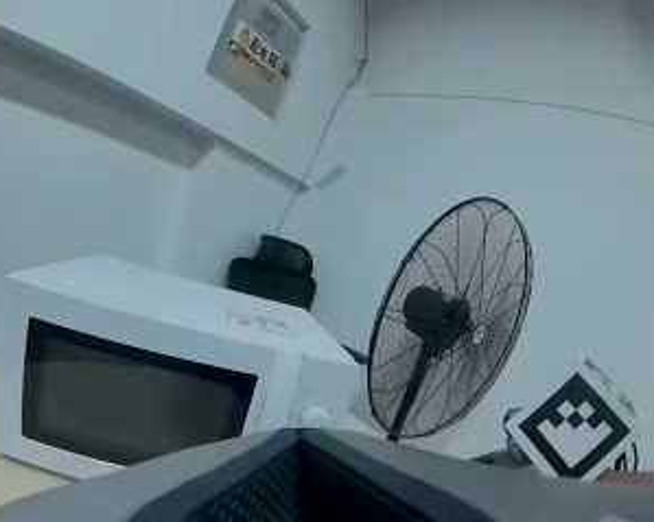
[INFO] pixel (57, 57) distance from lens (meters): 0.73
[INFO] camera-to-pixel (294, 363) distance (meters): 0.36
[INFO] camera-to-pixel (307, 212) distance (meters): 1.89
